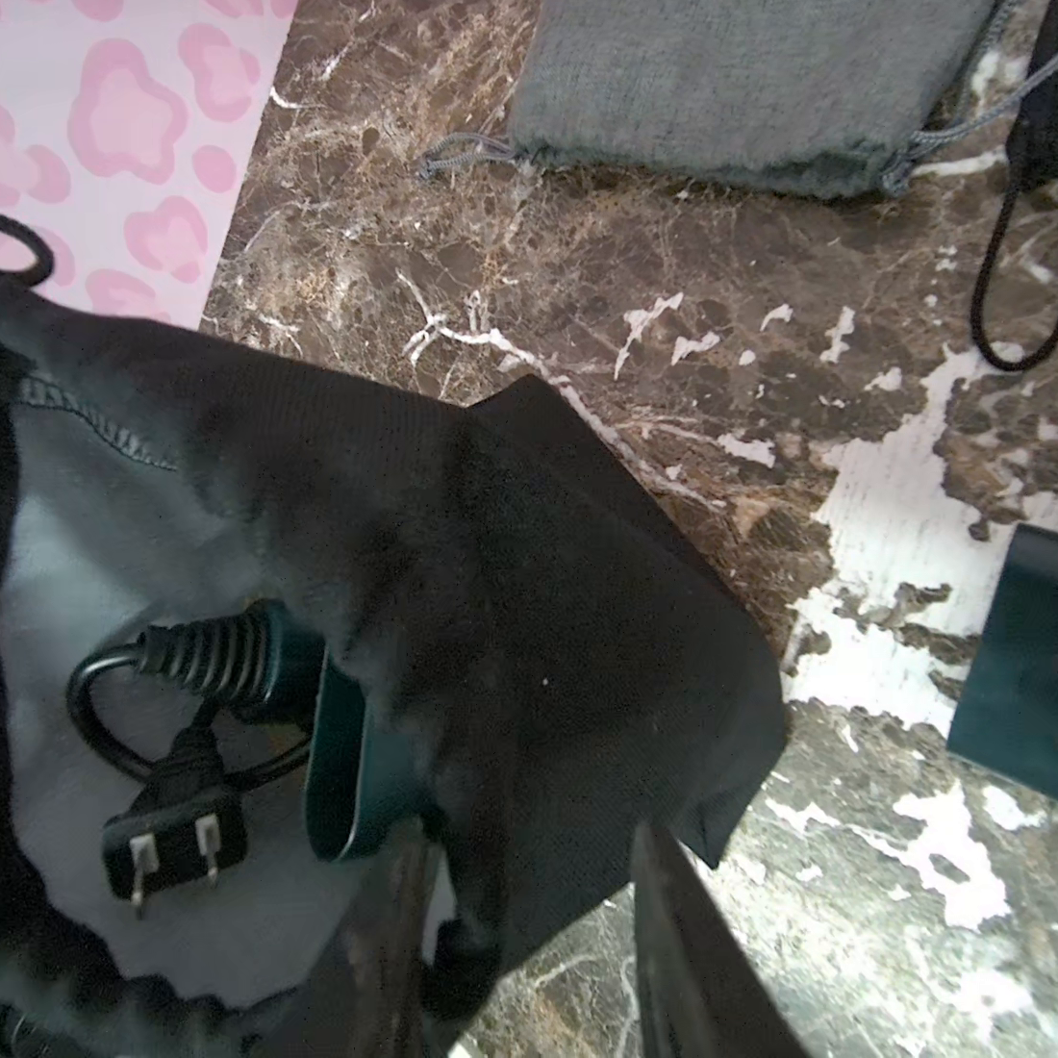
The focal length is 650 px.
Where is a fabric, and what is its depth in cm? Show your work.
Position in the image: (751, 45)
Edge pixels: (530, 50), (968, 50)
Span in pixels = 968 - 530 = 438 px
Actual span ~ 18.0 cm
Distance from the camera = focal length * actual span / span in pixels = 650 * 18.0 / 438 = 26.7 cm
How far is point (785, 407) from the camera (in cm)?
25.0
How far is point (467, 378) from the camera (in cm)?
33.9
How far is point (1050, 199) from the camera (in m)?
0.213
